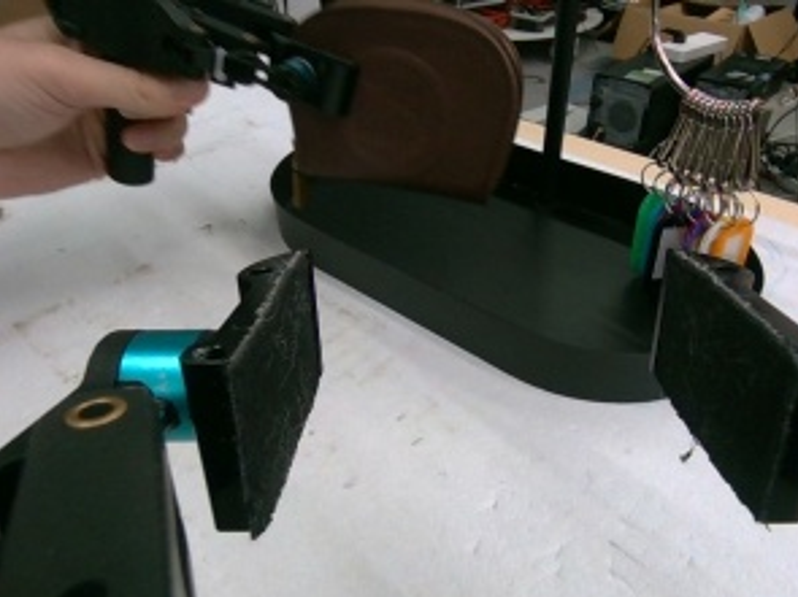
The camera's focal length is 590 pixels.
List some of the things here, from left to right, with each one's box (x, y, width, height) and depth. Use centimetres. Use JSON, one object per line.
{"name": "black electronic device", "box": [584, 51, 127, 103], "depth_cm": 149.6}
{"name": "colored key tag", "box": [630, 192, 35, 84], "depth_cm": 28.3}
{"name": "colored key tag", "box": [647, 208, 43, 73], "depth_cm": 28.1}
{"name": "colored key tag", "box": [682, 211, 35, 40], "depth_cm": 26.9}
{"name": "black electronic device", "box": [695, 54, 95, 46], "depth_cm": 154.4}
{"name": "colored key tag", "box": [706, 219, 49, 46], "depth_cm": 26.6}

